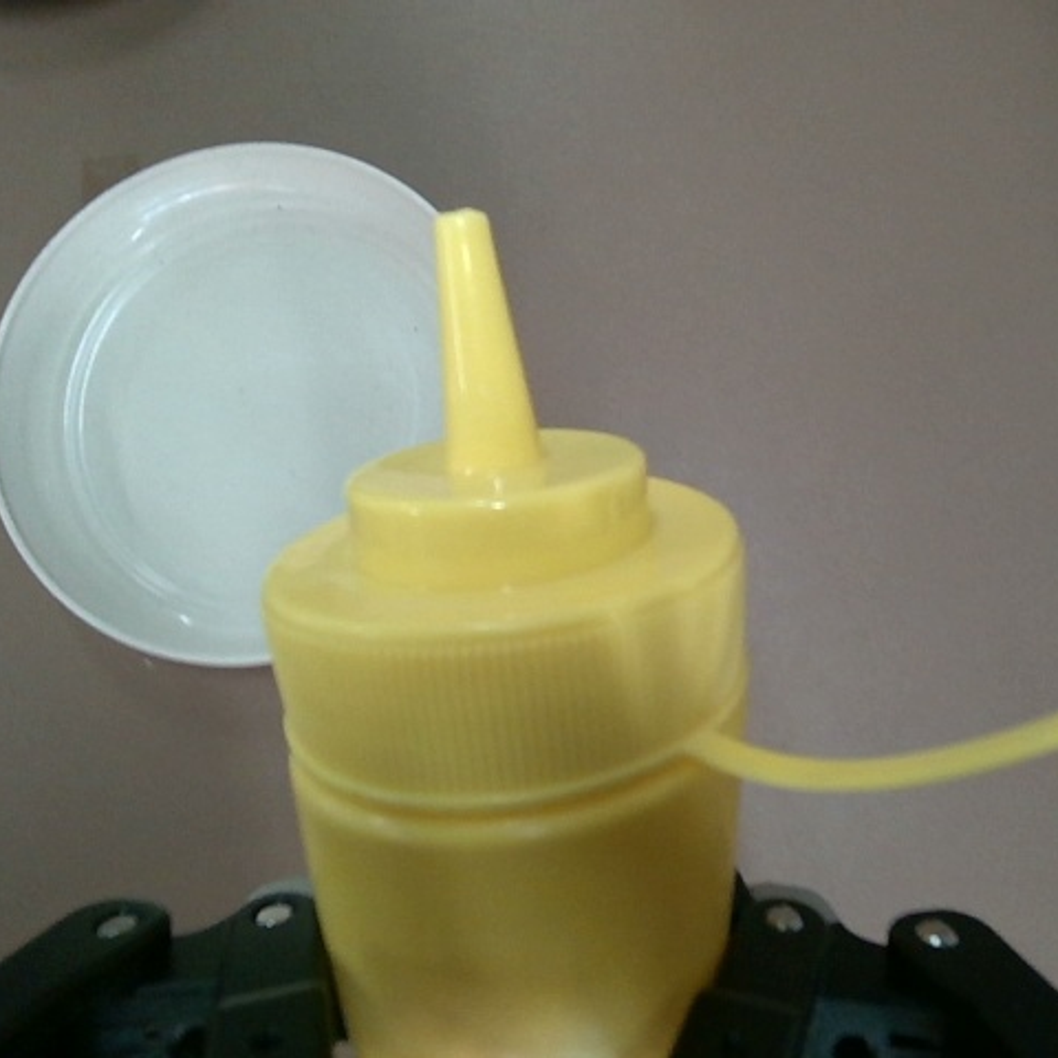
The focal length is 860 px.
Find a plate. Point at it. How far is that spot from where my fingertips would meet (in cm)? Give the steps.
Where the fingertips would meet: pixel (562, 843), depth ≈ 16.4 cm
Plate: pixel (219, 340), depth ≈ 33.7 cm
Ahead = object depth − fingertip depth = 33.7 − 16.4 = 17.3 cm
Right of the fingertips ≈ -14.8 cm
Down from the fingertips ≈ -13.6 cm
Straight-line distance = √(ahead² + right² + down²) = √(17.3² + (-14.8)² + (-13.6)²) = 26.5 cm
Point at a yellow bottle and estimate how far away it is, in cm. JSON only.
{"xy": [508, 644], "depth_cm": 8.2}
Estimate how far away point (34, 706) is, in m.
0.33
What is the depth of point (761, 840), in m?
0.31
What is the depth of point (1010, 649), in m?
0.32
